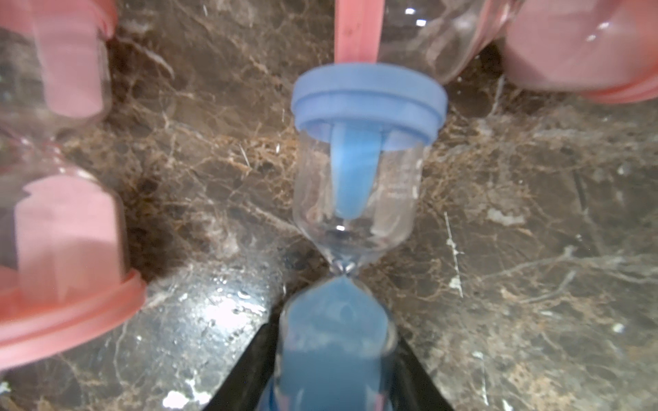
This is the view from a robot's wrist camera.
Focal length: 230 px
Question: Which is the far one, the spot at x=288, y=287 or the spot at x=408, y=395? Format: JSON
Answer: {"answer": "spot at x=288, y=287"}

Question: How far back from the lens is the spot at x=590, y=32 (mm)? Format: JSON
Answer: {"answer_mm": 63}

Question: How much distance separates the camera from the spot at x=506, y=169 (mm)? Format: JSON
Answer: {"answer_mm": 93}

Question: How far does the spot at x=444, y=265 lie from the point of view of this shot (mm)? Format: JSON
Answer: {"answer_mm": 96}

Question: how far away is the spot at x=141, y=286 from the camera in this shot
Answer in mm. Format: JSON
Answer: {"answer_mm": 84}

